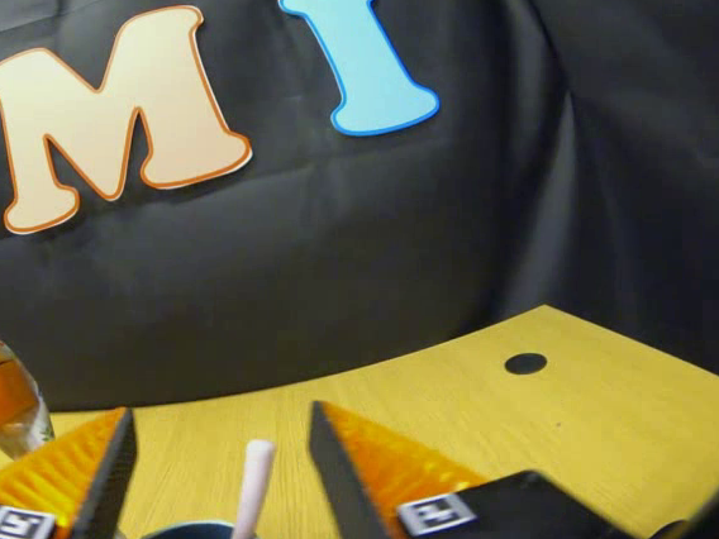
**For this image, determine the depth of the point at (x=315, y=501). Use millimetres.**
300 millimeters

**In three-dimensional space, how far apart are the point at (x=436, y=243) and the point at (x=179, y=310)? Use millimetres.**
364 millimeters

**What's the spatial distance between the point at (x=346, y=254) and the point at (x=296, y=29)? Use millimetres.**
356 millimeters

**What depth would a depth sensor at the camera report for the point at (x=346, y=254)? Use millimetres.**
528 millimeters

